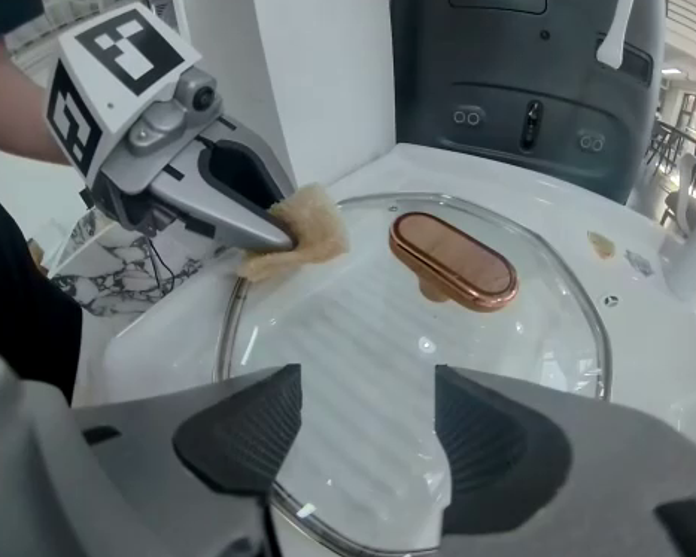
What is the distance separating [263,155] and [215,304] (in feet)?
0.428

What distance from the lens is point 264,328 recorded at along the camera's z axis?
193mm

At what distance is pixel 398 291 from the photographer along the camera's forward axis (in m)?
0.210

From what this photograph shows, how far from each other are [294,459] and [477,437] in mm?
125

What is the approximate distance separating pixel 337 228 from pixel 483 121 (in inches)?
14.87

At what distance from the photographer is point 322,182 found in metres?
0.299

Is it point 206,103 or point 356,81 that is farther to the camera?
point 356,81

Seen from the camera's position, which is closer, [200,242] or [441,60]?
[441,60]

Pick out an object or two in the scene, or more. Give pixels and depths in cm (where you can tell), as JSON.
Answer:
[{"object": "dark appliance", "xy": [525, 18]}, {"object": "lid", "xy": [376, 317], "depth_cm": 19.7}]

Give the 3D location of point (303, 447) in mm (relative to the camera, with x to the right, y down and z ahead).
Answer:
(-32, 115, 135)

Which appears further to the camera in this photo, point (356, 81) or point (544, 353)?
point (356, 81)

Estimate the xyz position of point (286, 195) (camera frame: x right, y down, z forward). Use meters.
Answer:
(-0.048, -0.064, 0.165)

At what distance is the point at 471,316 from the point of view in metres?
0.185

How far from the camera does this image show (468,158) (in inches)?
10.69

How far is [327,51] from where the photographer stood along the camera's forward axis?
196mm

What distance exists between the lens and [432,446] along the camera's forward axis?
12.6 cm

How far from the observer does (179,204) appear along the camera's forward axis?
113 millimetres

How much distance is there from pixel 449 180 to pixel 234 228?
10.61 inches
